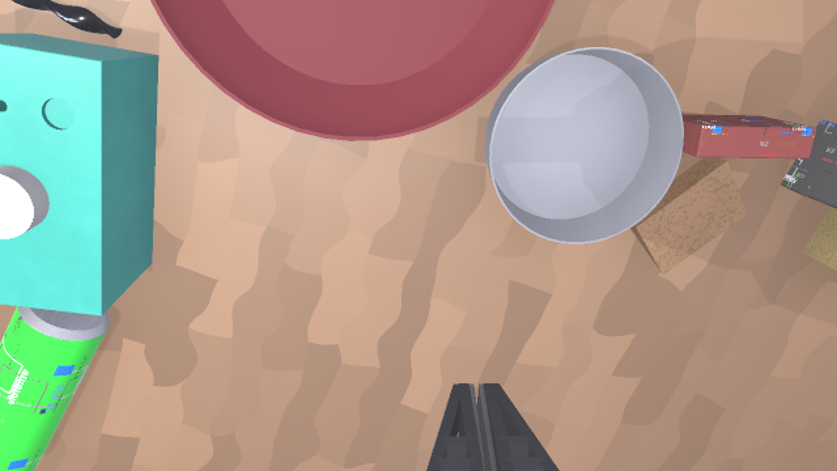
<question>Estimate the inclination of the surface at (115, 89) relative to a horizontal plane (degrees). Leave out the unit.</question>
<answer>90</answer>
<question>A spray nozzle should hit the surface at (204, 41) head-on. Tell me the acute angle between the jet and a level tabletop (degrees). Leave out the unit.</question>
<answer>45</answer>
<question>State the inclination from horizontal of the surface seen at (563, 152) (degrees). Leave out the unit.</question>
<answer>0</answer>
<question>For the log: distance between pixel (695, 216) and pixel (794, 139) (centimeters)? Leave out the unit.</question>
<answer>7.9</answer>
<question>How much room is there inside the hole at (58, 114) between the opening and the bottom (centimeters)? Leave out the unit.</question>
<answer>0.3</answer>
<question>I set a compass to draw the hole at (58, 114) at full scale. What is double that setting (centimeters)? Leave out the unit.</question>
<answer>1.6</answer>
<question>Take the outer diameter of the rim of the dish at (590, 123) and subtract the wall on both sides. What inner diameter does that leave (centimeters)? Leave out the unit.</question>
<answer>11.9</answer>
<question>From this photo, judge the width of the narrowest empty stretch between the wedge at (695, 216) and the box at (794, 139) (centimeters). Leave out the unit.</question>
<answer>0.8</answer>
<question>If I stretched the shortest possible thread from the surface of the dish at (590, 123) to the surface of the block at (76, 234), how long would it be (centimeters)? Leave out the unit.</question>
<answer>20.5</answer>
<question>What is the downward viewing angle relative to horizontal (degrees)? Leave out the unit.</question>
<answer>70</answer>
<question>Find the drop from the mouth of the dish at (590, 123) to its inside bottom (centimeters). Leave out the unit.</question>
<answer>3.6</answer>
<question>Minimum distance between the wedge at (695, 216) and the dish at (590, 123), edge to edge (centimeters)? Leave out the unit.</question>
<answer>1.3</answer>
